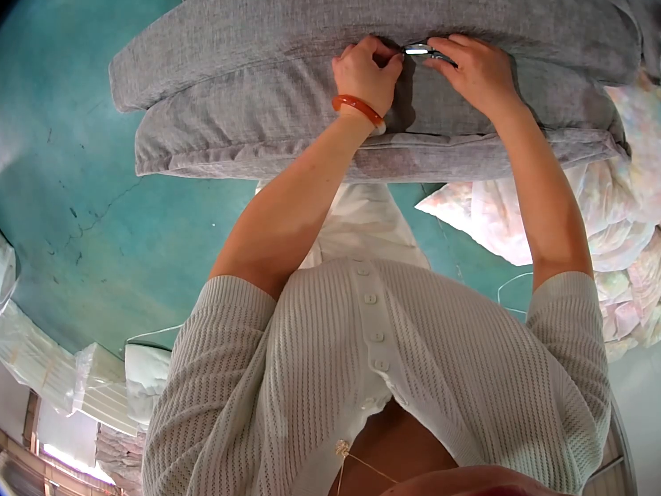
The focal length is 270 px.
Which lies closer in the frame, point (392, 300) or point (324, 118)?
point (392, 300)

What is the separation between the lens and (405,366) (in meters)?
0.18

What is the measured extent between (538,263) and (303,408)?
11.91 inches

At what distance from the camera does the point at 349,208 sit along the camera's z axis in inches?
20.25

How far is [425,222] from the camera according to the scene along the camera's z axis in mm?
1358

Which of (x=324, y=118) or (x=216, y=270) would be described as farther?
(x=324, y=118)

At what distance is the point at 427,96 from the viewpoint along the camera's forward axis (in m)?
0.28

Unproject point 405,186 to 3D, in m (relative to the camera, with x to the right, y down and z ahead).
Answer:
(0.339, -0.283, 1.199)

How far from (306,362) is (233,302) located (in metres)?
0.08

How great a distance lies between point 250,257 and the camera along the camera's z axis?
0.800ft

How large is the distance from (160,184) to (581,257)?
152.8 cm

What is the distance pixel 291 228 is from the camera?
0.26m

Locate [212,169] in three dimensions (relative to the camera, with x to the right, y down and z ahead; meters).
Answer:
(-0.205, -0.136, 0.428)

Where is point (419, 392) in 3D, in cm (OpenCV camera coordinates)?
(5.8, 9.7, 15.7)

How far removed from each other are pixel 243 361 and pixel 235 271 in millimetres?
85

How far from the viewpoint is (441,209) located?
122.1cm

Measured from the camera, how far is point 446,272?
1655 millimetres

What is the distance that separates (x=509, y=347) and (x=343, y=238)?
0.31 meters

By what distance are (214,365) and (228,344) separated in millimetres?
21

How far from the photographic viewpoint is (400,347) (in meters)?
0.19
